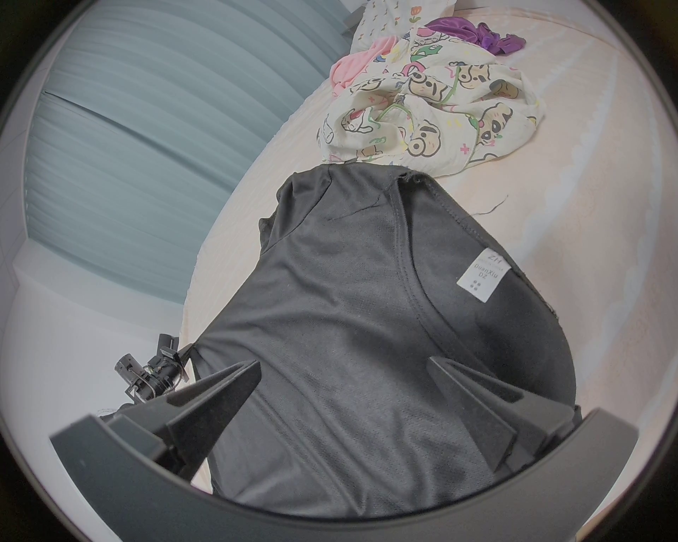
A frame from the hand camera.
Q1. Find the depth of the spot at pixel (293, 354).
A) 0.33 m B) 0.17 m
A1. B)

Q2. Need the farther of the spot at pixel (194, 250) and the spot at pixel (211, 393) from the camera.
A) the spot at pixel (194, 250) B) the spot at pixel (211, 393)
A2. A)

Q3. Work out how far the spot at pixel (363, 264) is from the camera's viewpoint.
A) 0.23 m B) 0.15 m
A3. B)

